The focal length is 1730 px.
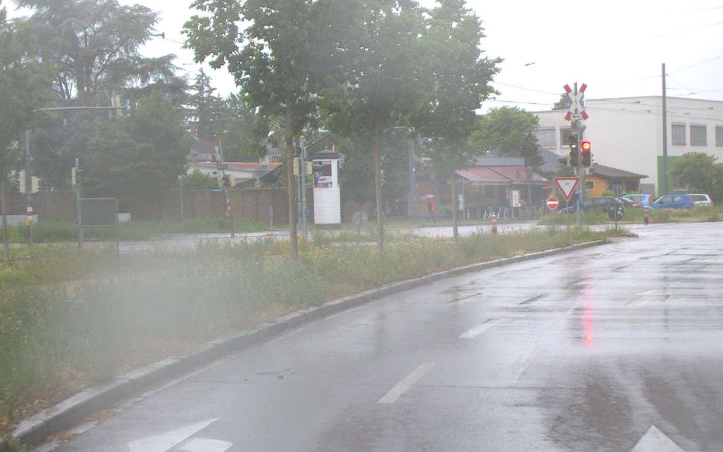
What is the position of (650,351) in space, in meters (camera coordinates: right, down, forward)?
(2.94, 1.26, 17.58)

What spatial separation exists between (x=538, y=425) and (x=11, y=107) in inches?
1107

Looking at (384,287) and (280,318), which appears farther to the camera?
(384,287)

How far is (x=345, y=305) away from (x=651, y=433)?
11.5m

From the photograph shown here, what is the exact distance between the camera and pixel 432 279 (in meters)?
30.5

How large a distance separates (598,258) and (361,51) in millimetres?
27115

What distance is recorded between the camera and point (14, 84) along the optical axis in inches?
1515

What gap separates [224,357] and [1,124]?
23.3 meters

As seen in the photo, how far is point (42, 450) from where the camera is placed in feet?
34.0

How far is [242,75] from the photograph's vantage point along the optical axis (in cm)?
2630

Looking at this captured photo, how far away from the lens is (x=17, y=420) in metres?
10.7

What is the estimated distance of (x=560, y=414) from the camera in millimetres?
12671

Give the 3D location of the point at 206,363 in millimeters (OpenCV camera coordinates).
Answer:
(-1413, 1245, 15865)

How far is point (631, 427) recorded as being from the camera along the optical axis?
12.1m

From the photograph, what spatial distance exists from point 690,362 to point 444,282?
15.1 m

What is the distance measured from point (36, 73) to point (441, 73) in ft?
34.0

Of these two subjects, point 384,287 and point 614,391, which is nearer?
point 614,391

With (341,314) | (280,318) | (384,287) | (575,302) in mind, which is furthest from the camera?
(575,302)

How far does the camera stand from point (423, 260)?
34.0 metres

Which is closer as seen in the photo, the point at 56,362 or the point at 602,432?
the point at 602,432

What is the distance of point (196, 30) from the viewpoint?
1039 inches

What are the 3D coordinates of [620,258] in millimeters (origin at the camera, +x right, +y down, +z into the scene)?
(7916, 1007, 52953)

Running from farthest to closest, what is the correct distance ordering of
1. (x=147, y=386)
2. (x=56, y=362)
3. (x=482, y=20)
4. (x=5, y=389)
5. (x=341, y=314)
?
(x=482, y=20) → (x=341, y=314) → (x=147, y=386) → (x=56, y=362) → (x=5, y=389)
